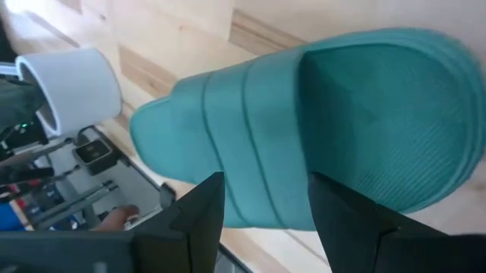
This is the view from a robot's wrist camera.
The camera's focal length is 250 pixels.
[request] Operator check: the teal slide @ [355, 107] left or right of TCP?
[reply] right
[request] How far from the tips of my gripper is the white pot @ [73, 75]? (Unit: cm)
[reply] 27.1 cm
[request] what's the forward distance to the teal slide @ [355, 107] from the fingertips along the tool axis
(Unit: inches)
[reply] 1.0 in
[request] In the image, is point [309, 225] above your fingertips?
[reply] no
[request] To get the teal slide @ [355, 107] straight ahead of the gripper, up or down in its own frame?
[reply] up
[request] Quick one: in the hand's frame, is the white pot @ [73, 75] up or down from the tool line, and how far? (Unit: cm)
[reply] 2.5 cm up
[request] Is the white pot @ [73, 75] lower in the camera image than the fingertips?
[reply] no
